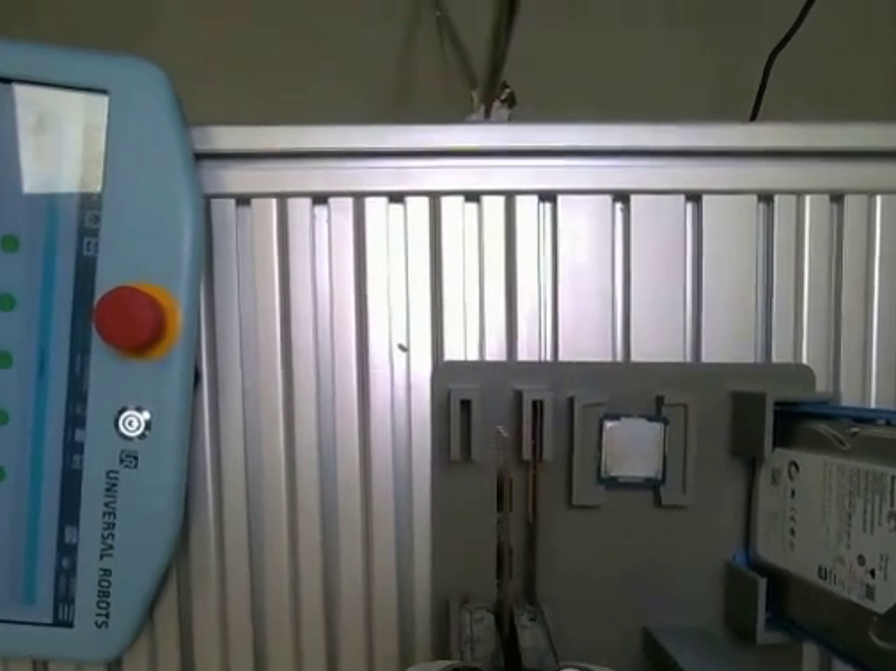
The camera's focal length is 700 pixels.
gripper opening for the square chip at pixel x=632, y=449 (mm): 34
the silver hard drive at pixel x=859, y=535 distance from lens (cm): 28.6
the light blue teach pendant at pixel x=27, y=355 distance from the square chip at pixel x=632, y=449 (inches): 11.9
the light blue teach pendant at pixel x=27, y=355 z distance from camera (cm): 33.6
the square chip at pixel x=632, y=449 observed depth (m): 0.362
